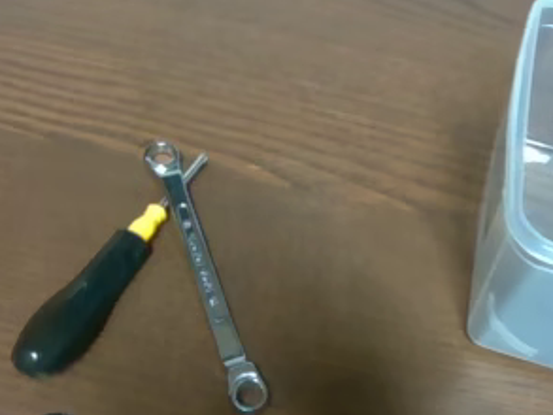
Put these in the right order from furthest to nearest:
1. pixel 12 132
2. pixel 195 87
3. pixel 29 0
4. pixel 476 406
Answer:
pixel 29 0 → pixel 195 87 → pixel 12 132 → pixel 476 406

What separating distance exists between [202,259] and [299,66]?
17.2 centimetres

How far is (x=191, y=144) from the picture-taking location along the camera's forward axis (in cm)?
37.3

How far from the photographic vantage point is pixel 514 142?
249mm

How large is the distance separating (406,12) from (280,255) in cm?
25.8

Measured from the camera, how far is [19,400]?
273 mm

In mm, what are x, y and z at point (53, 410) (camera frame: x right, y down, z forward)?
(-91, 84, 271)

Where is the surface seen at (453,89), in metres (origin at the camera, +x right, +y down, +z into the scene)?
(0.126, -0.084, 0.422)

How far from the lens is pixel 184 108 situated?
39.3cm

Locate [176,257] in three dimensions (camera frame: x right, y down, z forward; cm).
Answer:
(-4.9, 2.5, 32.3)

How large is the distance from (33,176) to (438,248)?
22.2cm

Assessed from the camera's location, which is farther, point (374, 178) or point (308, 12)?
point (308, 12)

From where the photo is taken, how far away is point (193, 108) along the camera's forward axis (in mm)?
393

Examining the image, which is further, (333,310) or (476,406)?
(333,310)

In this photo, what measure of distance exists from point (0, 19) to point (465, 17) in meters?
0.334

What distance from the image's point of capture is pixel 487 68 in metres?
0.441

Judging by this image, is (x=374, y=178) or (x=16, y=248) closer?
(x=16, y=248)

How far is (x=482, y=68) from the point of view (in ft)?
1.444

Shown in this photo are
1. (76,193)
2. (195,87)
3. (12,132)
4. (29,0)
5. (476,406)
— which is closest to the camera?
(476,406)

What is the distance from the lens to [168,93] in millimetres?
401

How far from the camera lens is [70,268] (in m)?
0.315

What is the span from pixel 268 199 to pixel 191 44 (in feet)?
0.476

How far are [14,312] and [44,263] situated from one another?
28mm
